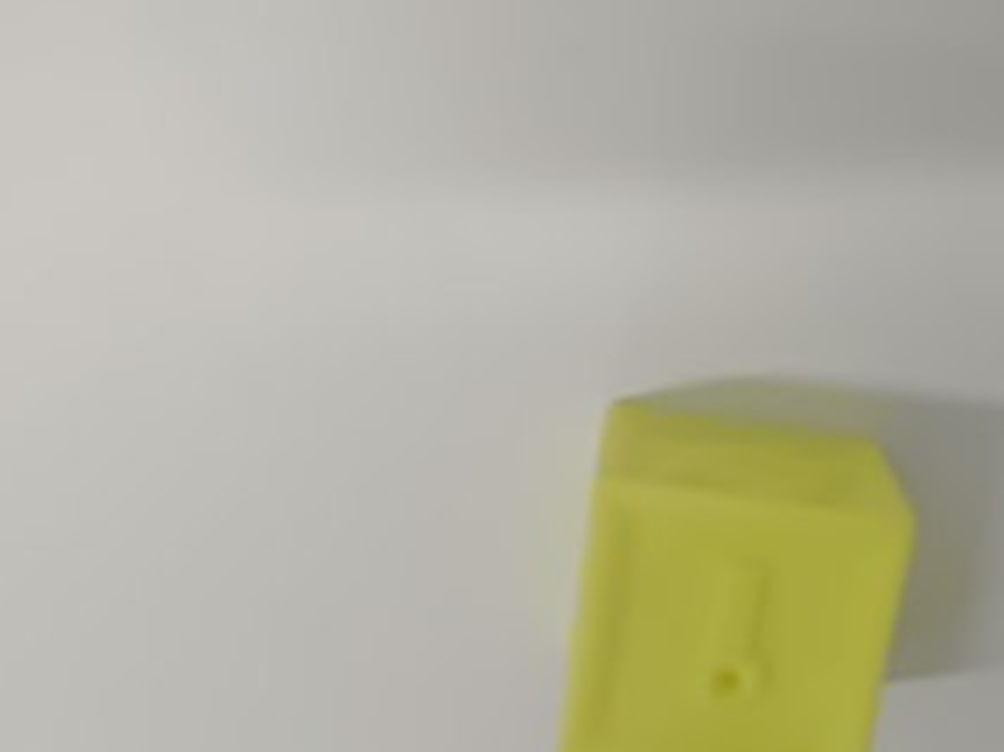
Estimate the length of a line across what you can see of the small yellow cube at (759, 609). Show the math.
Actual span ≈ 5.3 cm
Edges: (585, 585), (893, 629)
Apparent span = √((893 - 585)² + (629 - 585)²) = 311 px
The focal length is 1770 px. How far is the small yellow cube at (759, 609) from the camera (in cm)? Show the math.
Depth = focal length · actual span / apparent span = 1770 · 5.3 / 311 = 30.2 cm
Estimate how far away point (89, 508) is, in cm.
34.6
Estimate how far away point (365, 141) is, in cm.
32.7
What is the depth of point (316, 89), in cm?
32.5
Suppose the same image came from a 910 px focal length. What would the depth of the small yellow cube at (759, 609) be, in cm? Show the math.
Depth = focal length · actual span / apparent span = 910 · 5.3 / 311 = 15.5 cm
